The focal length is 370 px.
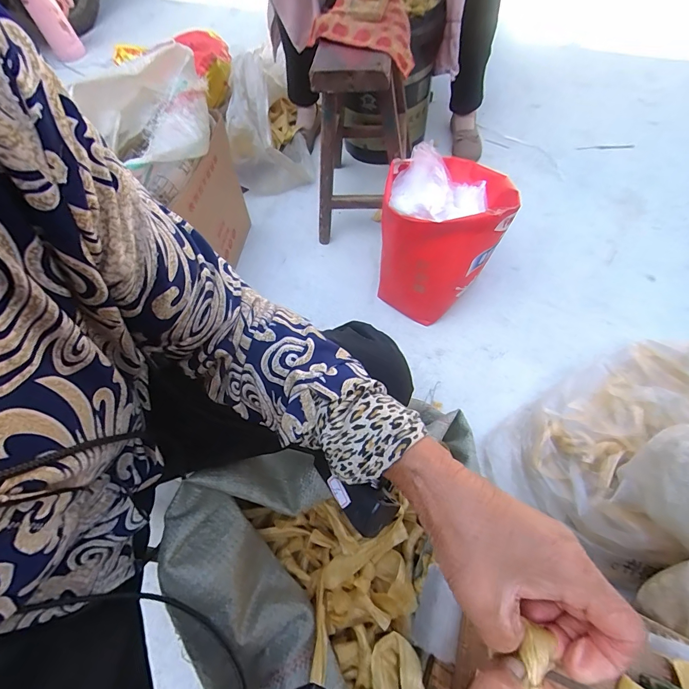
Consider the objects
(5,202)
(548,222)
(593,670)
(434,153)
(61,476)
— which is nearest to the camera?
(5,202)

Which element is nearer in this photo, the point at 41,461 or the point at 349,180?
the point at 41,461

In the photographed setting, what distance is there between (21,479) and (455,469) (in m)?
0.238

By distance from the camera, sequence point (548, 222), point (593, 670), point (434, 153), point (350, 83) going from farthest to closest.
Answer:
point (548, 222) > point (434, 153) > point (350, 83) > point (593, 670)

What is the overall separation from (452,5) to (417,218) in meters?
0.627

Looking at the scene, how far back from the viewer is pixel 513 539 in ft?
0.645

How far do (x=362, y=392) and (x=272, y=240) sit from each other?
0.883m

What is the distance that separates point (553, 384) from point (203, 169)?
843 millimetres

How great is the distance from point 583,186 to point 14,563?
4.437ft

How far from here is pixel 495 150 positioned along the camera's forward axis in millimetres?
1207

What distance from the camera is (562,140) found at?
1165 millimetres

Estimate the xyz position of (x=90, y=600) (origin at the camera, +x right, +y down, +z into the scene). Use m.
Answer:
(-0.231, 0.233, 0.334)

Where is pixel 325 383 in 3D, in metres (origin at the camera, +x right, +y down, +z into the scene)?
(-0.014, 0.028, 0.264)

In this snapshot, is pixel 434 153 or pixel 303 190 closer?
pixel 434 153

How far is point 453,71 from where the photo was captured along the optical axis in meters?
0.972

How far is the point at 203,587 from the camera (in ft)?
1.231

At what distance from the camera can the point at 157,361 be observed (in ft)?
1.202

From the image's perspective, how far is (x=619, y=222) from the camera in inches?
38.61

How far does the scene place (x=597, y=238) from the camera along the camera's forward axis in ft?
3.159

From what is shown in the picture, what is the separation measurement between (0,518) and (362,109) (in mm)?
1121

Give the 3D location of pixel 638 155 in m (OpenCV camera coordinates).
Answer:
(0.898, -0.579, 1.121)

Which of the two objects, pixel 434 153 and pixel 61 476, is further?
pixel 434 153

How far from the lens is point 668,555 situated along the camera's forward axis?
551 mm
